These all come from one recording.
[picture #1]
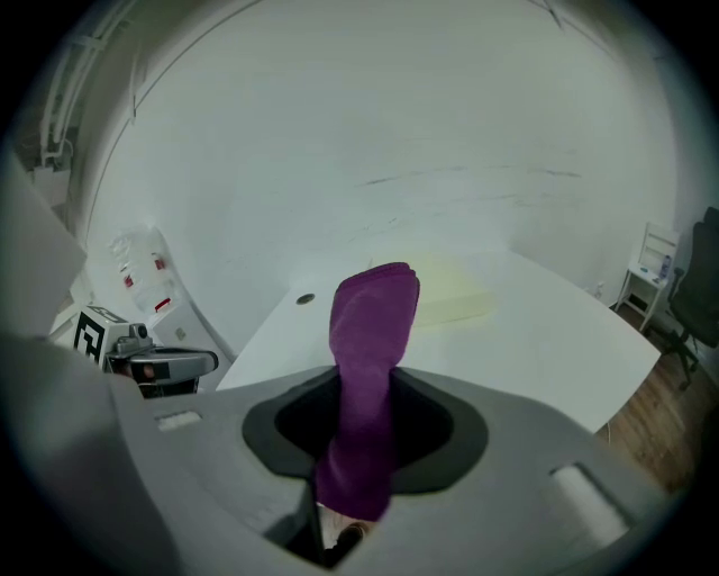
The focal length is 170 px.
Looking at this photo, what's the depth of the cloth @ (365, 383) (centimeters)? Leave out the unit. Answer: 9.4
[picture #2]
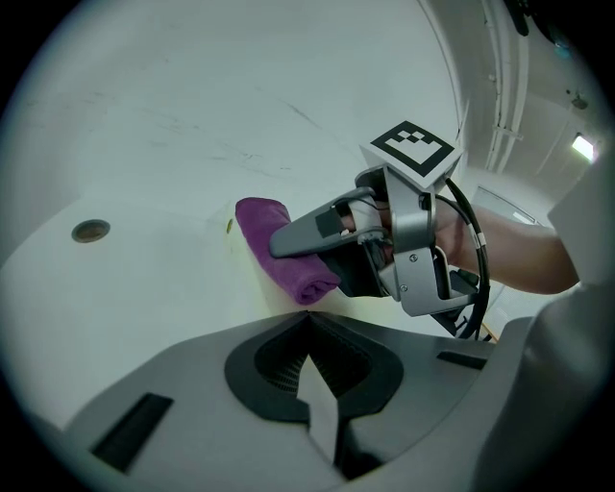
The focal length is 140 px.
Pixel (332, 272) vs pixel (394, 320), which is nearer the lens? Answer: pixel (332, 272)
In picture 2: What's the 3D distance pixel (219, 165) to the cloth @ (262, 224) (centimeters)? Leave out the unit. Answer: 21.4
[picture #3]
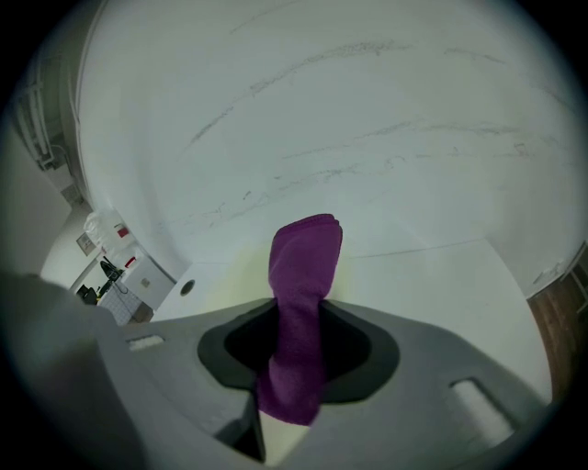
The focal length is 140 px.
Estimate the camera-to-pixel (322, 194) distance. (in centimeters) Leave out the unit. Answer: 20.4
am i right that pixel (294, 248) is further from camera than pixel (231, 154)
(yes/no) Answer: no
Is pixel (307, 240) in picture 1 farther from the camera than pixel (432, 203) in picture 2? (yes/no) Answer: yes
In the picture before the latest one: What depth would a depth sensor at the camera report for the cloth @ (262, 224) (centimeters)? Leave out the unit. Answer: 15.7
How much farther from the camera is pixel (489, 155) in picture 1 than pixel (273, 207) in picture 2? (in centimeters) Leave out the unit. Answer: 23.7
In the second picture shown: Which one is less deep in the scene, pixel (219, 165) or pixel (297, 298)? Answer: pixel (297, 298)
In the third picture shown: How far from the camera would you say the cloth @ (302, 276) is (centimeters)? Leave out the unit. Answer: 10.3
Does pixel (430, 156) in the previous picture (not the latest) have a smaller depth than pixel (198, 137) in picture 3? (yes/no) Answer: yes
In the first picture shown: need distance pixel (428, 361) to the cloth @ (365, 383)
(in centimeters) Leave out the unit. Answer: 21.6
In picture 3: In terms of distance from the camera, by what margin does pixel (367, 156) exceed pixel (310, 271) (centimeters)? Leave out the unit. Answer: 5.0
